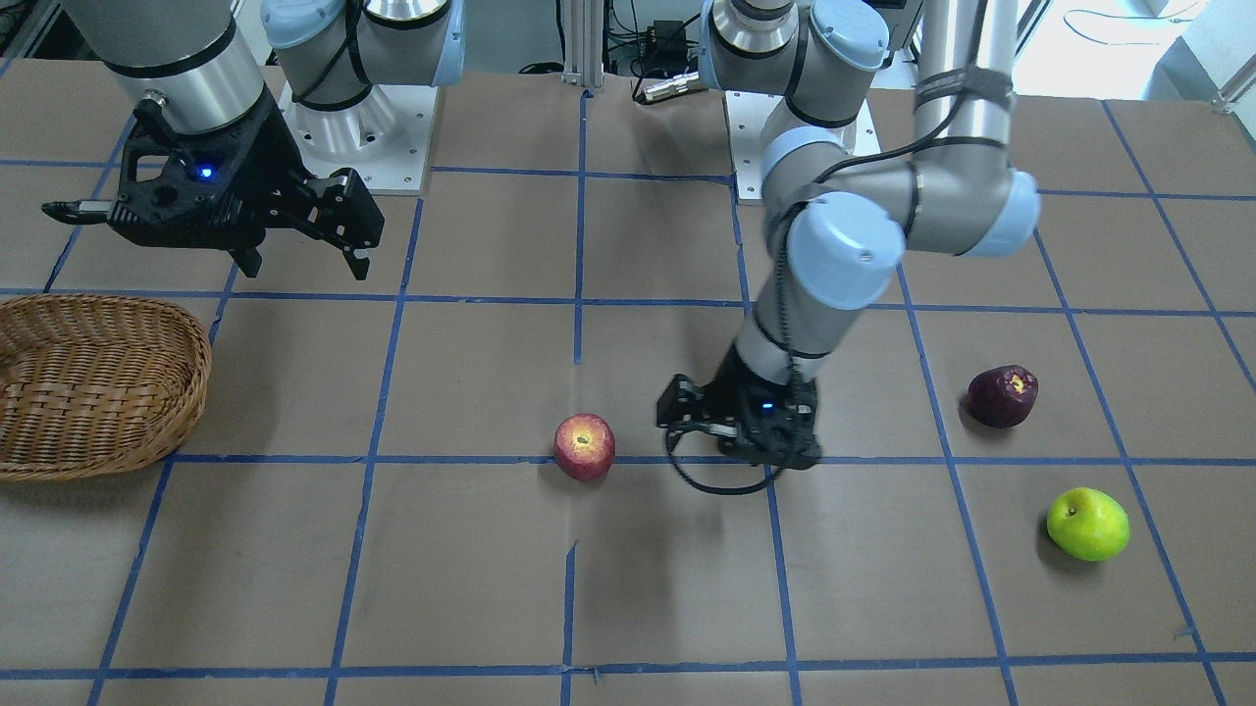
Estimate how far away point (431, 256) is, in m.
0.996
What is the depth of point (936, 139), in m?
0.563
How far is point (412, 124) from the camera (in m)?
1.107
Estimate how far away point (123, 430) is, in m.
0.827
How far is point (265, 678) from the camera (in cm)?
71.7
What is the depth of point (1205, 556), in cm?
83.0
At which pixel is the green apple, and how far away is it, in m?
(1088, 524), 0.768 m
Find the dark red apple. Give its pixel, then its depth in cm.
(998, 397), 85.0 cm
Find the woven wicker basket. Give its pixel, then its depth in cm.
(90, 385), 85.4 cm
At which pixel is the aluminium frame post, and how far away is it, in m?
(581, 21), 1.090 m
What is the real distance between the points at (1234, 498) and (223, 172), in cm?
114.8
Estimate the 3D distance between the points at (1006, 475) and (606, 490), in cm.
50.8
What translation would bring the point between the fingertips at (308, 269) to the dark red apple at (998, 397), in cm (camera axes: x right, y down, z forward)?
72.9, 12.4, 27.3
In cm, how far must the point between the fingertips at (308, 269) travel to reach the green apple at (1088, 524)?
85.1
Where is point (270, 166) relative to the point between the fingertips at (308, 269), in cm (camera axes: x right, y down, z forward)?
3.3, -5.2, -12.4
